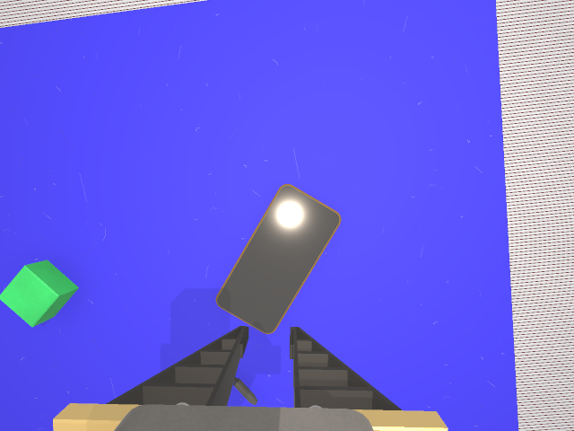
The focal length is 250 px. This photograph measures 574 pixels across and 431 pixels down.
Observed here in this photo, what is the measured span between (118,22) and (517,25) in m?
1.369

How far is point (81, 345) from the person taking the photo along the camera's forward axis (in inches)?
11.43

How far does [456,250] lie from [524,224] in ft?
3.465

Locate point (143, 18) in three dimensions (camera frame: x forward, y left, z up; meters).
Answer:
(0.266, 0.154, 0.211)

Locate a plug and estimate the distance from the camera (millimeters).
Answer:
(245,391), 280 millimeters

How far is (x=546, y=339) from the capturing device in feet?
3.359

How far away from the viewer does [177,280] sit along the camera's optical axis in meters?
0.283

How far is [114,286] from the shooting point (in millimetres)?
285

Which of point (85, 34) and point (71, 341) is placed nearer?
point (85, 34)

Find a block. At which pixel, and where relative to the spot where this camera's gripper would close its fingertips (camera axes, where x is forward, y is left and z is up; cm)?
[38,292], offset (13.3, 25.2, -2.0)

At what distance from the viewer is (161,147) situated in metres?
0.274

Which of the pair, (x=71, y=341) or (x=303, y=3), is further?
(x=71, y=341)

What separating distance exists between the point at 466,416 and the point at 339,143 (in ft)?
1.119

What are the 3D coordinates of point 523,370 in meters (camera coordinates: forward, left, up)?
(1.034, -0.984, -0.645)

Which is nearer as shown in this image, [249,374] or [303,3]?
[303,3]

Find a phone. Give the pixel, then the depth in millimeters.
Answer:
(278,259), 270 millimeters

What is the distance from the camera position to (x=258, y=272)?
0.890ft

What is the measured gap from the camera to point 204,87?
0.269 m

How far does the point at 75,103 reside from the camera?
27.4 cm

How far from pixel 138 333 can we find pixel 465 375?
1.236 feet
